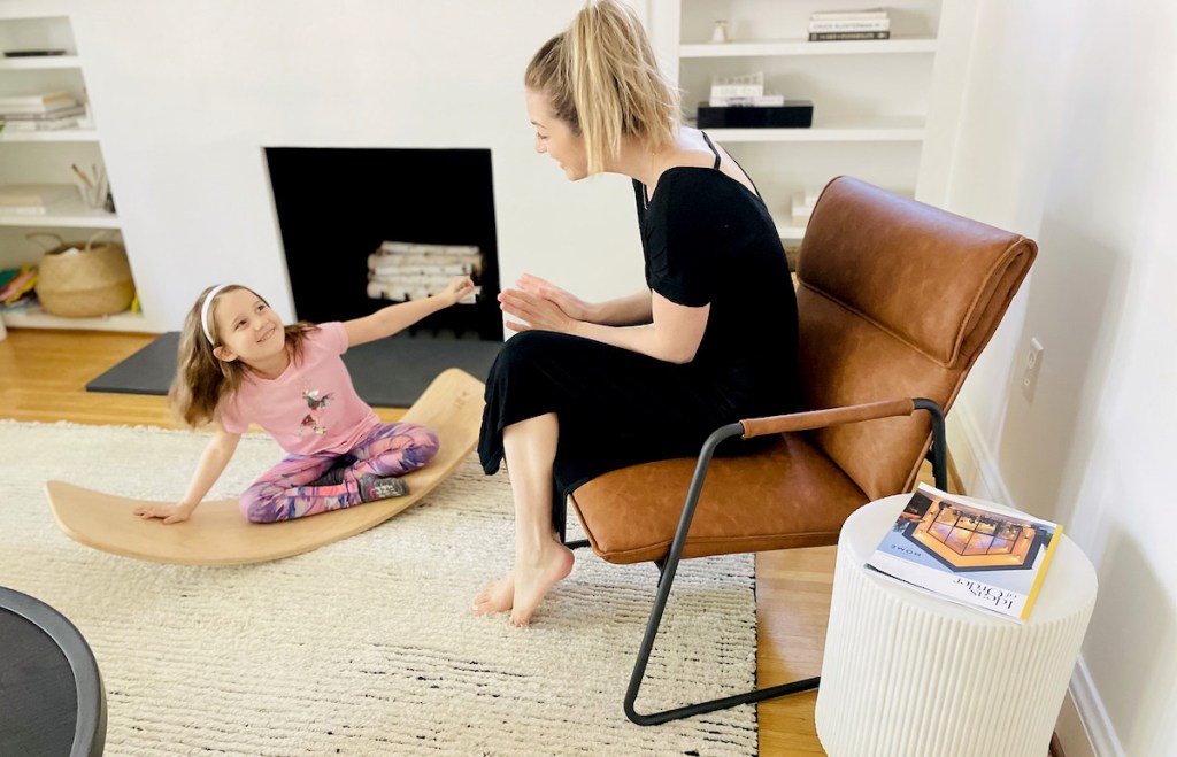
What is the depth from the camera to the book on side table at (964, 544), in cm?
122.0
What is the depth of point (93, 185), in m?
3.422
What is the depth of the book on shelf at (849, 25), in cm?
262.9
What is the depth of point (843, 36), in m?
2.641
